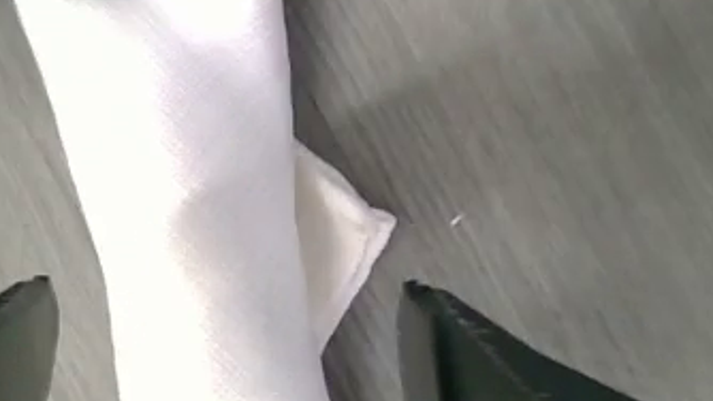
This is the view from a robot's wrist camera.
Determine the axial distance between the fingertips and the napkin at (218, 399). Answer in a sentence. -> It's 11 millimetres.
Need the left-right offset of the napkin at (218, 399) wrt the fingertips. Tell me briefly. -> 3 millimetres to the left, more or less.
